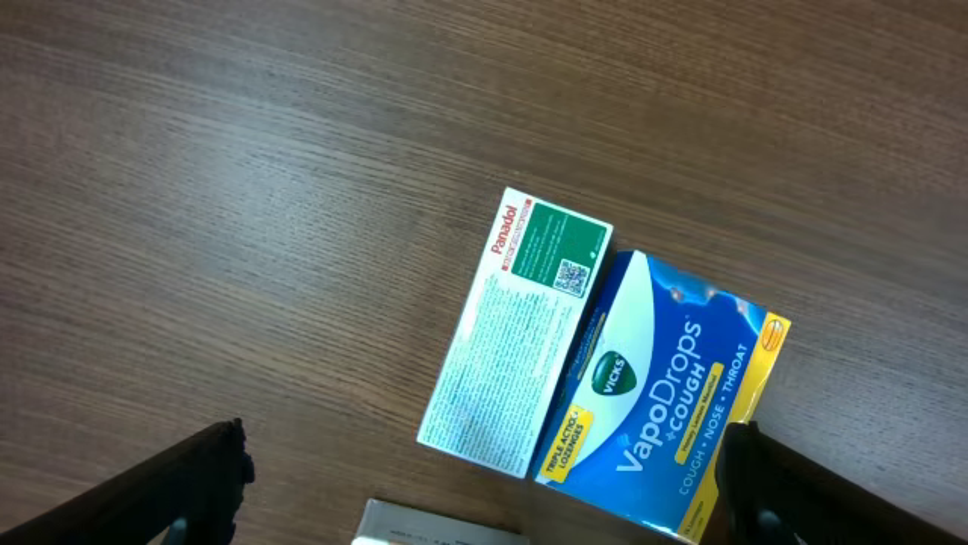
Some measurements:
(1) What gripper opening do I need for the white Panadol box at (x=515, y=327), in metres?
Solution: Close to 0.05 m.
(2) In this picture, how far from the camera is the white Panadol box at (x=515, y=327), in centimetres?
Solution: I'd say 22 cm.
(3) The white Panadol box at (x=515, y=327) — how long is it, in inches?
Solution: I'd say 5 in.
